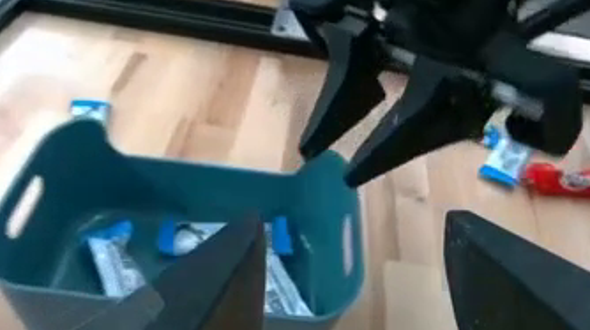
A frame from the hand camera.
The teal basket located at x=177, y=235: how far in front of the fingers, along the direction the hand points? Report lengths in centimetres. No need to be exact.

25 centimetres

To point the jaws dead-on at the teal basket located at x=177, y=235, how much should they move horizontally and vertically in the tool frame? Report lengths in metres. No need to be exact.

0.10 metres to the left, then 0.15 metres down

